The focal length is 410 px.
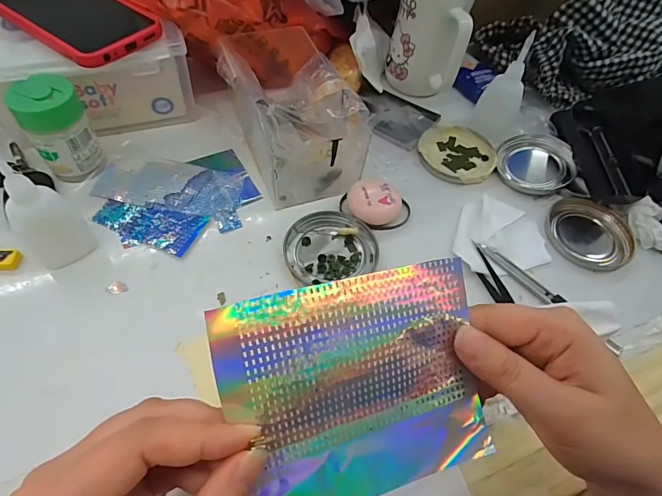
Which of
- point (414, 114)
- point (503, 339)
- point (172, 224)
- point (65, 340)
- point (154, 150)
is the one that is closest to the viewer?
point (503, 339)

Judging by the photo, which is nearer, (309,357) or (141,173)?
(309,357)

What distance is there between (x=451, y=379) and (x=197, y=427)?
0.408ft

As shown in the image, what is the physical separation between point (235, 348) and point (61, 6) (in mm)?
697

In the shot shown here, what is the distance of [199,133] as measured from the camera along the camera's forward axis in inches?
16.94

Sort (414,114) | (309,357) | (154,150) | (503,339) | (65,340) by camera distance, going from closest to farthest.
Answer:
1. (309,357)
2. (503,339)
3. (65,340)
4. (154,150)
5. (414,114)

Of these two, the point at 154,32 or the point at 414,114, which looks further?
the point at 414,114

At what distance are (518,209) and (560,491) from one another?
0.23 metres

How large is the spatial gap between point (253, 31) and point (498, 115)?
0.884ft

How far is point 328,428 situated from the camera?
0.620ft

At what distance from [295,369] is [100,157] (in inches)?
12.53

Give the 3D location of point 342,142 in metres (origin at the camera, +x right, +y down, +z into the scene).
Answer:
(0.011, -0.099, 0.385)

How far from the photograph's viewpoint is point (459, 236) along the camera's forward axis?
0.37 meters

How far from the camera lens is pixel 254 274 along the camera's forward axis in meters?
0.34

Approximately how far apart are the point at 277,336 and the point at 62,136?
0.29 metres

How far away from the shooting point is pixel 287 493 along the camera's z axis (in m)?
0.18

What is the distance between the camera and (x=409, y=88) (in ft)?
1.58

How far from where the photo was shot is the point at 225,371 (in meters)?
0.17

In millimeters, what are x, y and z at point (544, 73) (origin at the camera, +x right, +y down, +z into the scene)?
(247, -201, 474)

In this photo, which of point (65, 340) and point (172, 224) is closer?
point (65, 340)

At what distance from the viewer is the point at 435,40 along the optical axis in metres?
0.43

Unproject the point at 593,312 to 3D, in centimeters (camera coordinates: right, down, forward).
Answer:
(18.9, 4.6, 29.5)

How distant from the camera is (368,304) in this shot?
0.615ft
